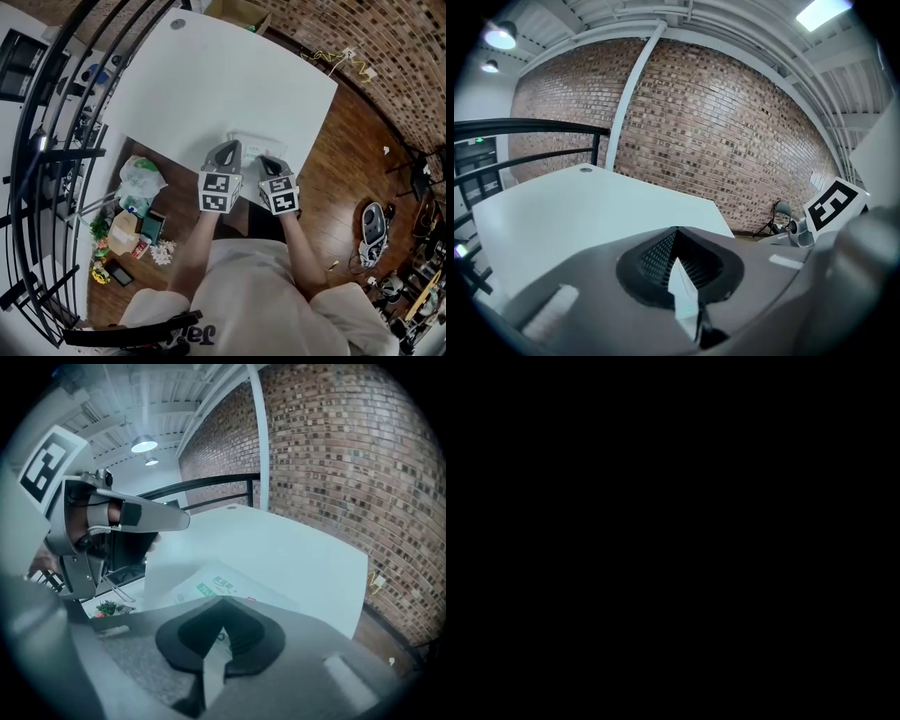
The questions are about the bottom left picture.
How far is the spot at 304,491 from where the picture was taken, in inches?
~31.4 inches
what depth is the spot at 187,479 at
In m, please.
~3.776 metres
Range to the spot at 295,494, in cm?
~89.4 centimetres
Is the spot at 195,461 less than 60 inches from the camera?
no
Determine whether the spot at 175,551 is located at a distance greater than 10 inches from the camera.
yes
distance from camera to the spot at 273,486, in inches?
~42.3 inches
